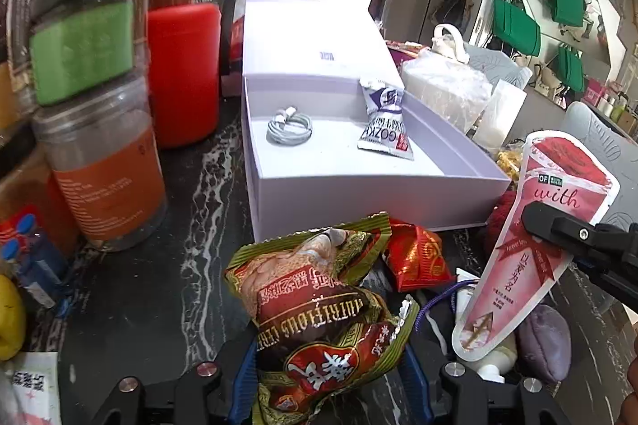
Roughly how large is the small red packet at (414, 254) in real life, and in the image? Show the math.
True span ≈ 4.5 cm
Opposite edges: (401, 221), (428, 287)
Span in the image = sqrt((428 - 401)^2 + (287 - 221)^2) = 71 px
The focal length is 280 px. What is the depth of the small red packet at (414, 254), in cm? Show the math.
Depth = focal length * true span / span in the image = 280 * 4.5 / 71 = 17.7 cm
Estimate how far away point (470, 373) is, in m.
0.071
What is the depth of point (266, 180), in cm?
14.4
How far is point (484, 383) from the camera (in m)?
0.066
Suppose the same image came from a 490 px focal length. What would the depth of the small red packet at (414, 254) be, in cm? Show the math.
Depth = focal length * true span / span in the image = 490 * 4.5 / 71 = 31.1 cm
